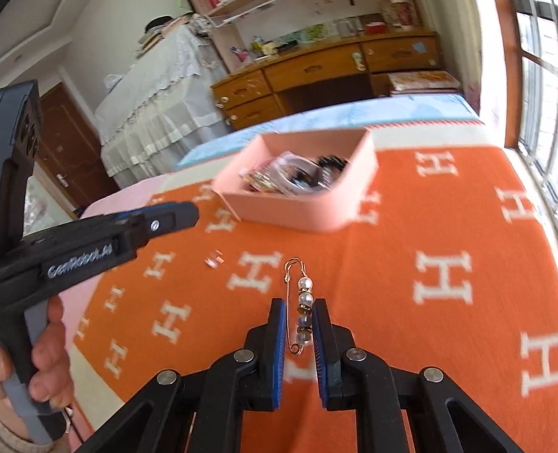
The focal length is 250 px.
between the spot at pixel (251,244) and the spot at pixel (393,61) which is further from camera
the spot at pixel (393,61)
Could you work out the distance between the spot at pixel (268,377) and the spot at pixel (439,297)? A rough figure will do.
6 inches
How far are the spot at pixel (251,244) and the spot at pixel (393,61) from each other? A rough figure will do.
42 inches
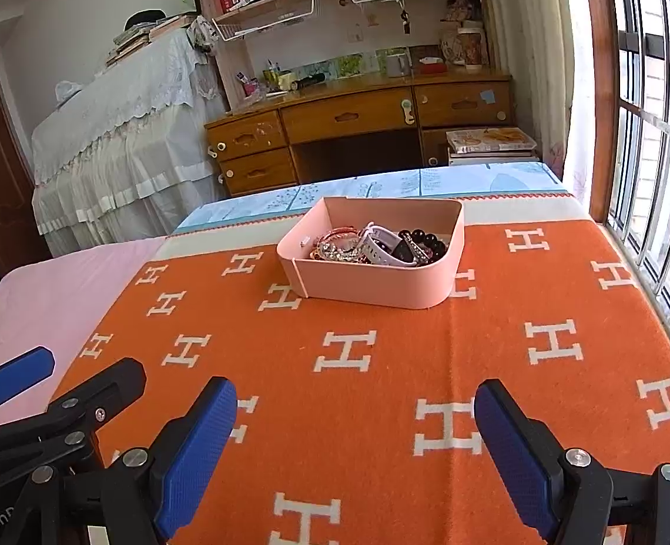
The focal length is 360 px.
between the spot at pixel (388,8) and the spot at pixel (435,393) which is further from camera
the spot at pixel (388,8)
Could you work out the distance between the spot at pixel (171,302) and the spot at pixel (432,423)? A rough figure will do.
14 inches
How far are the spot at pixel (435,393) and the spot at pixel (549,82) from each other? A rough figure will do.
31 inches
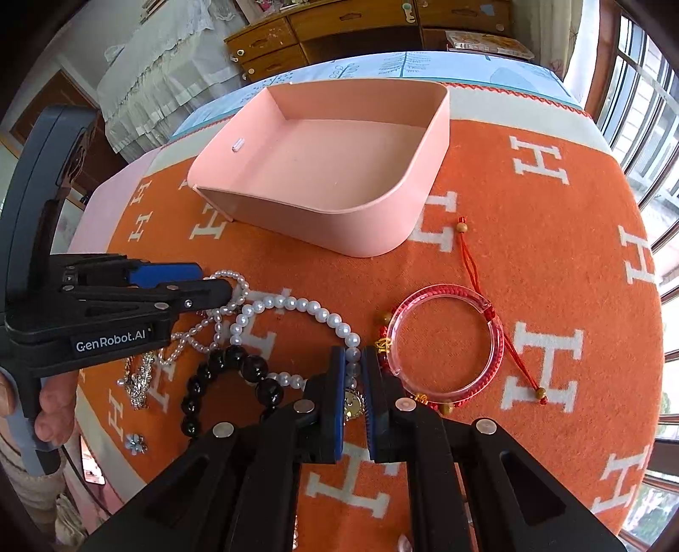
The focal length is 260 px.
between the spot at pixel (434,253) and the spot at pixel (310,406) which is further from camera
the spot at pixel (434,253)
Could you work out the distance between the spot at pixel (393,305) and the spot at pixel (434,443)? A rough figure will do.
3 inches
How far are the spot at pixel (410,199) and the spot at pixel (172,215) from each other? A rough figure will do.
10 inches
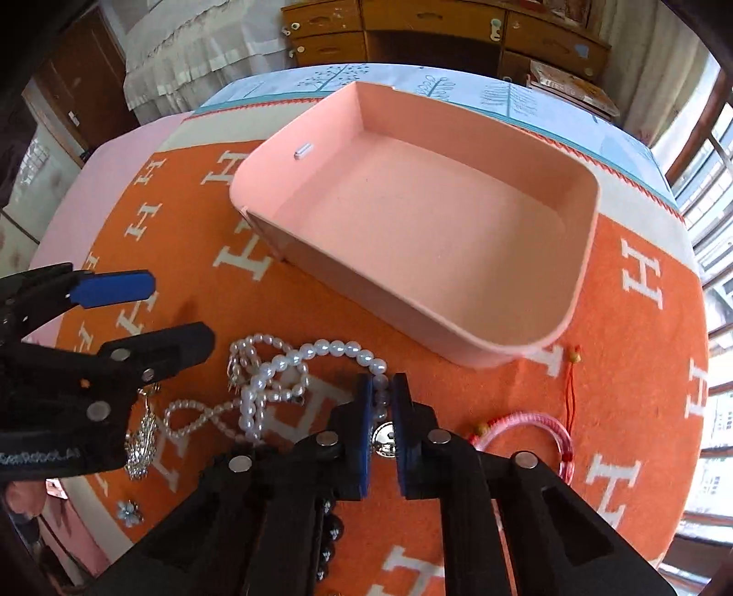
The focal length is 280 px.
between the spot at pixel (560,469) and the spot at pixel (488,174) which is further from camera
the spot at pixel (488,174)
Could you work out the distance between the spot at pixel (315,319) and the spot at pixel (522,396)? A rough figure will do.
4 inches
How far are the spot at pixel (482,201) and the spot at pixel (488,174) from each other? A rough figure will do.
1 inch
